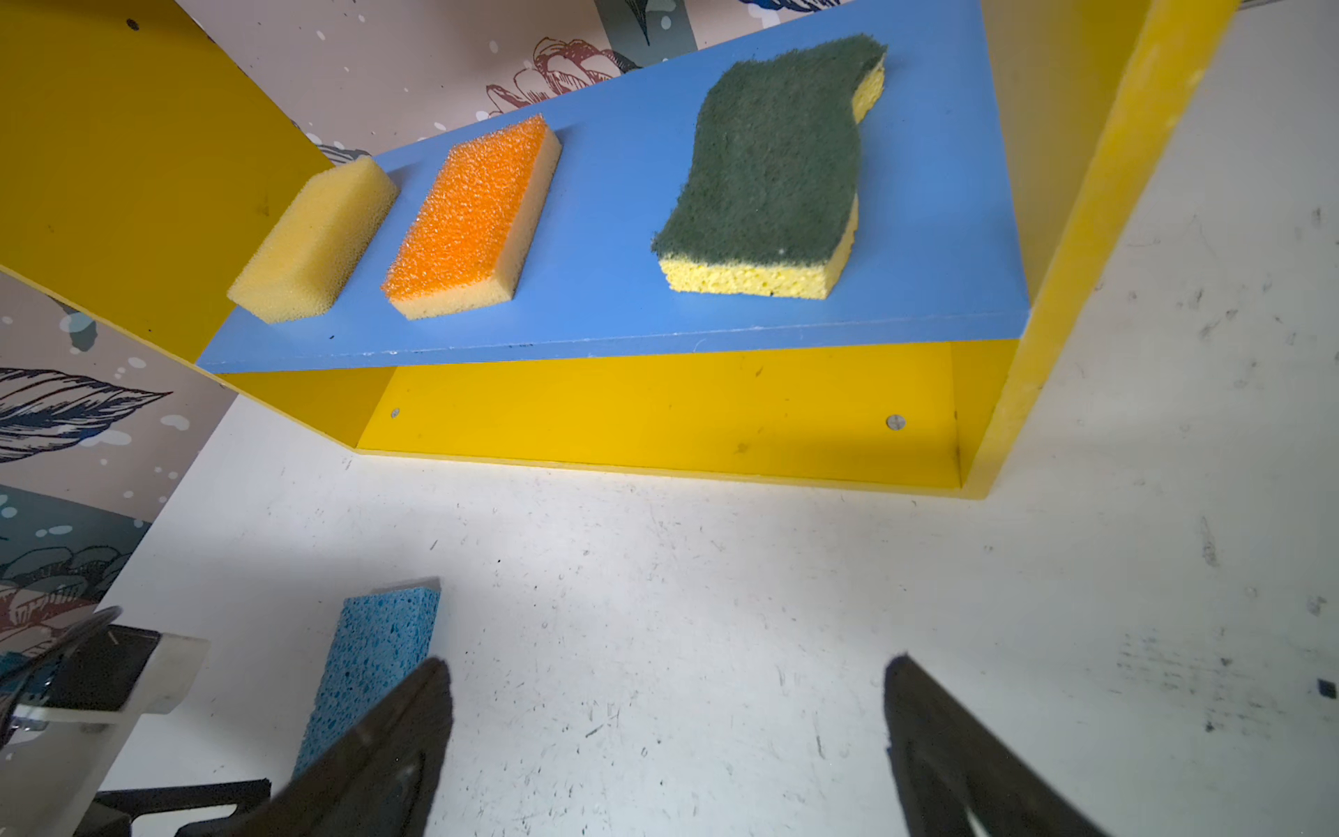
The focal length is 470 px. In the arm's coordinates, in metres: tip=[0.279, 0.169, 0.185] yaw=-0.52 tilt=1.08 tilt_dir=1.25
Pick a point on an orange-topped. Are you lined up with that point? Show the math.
Orange-topped: pixel (453, 271)
Where the gripper would land, going straight down: (788, 723)
Offset right in the image ≈ -0.116 m
Offset up in the image ≈ 0.168 m
Image right, in the arm's axes = (cos(yaw), sin(yaw)) = (cos(-0.52), sin(-0.52)) = (0.868, -0.497)
Image up, in the arm's axes = (-sin(yaw), cos(yaw)) = (0.497, 0.868)
Move = offset right × image right + offset up × image up = -0.116 × (0.868, -0.497) + 0.168 × (0.497, 0.868) = (-0.017, 0.203) m
Goal = tip + move = (0.279, 0.169) + (-0.017, 0.203) = (0.262, 0.372) m
Distance to move = √((-0.017)² + 0.203²) = 0.204 m
Lined up (within 0.02 m)? 0.204 ≥ 0.02, so no
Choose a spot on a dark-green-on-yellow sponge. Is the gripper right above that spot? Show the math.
Dark-green-on-yellow sponge: pixel (760, 228)
Where the gripper would land, going straight down: (788, 723)
Offset right in the image ≈ 0.030 m, after correcting for the viewing angle (in raw pixels, the point is left of the landing spot)
Offset up in the image ≈ 0.130 m
Image right, in the arm's axes = (cos(yaw), sin(yaw)) = (cos(-0.52), sin(-0.52)) = (0.868, -0.497)
Image up, in the arm's axes = (-sin(yaw), cos(yaw)) = (0.497, 0.868)
Move = offset right × image right + offset up × image up = 0.030 × (0.868, -0.497) + 0.130 × (0.497, 0.868) = (0.091, 0.098) m
Goal = tip + move = (0.279, 0.169) + (0.091, 0.098) = (0.370, 0.267) m
Distance to move = √(0.091² + 0.098²) = 0.134 m
Lined up (within 0.02 m)? 0.134 ≥ 0.02, so no
